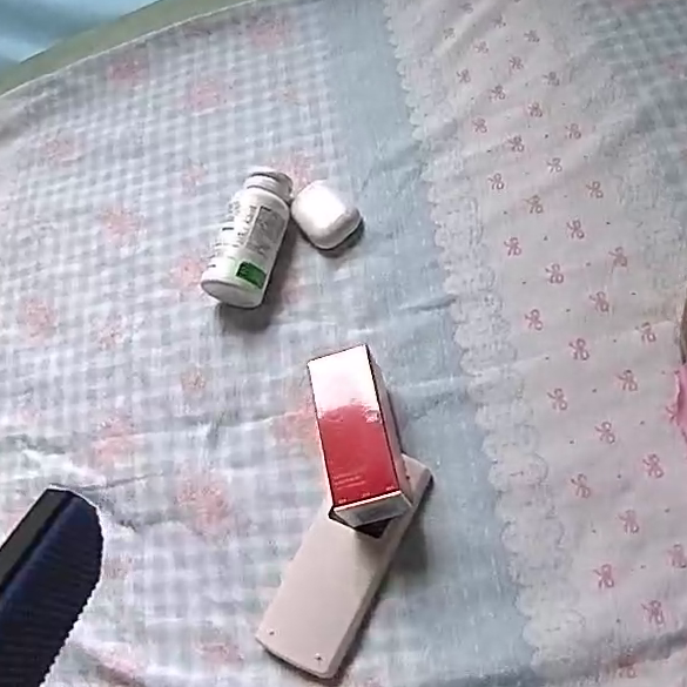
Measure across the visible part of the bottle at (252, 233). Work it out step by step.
Real size ≈ 11.4 cm
Edge pixels: (225, 303), (277, 170)
Apparent size = √((277 − 225)² + (303 − 170)²) = 143 px
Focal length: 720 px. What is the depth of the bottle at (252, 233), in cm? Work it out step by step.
Distance = focal length × real size / apparent size = 720 × 11.4 / 143 = 57.4 cm
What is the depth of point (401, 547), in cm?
44.7
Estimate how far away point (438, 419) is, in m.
0.484
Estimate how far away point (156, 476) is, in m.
0.506
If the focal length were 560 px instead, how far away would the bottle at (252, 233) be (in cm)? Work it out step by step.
Distance = focal length × real size / apparent size = 560 × 11.4 / 143 = 44.6 cm
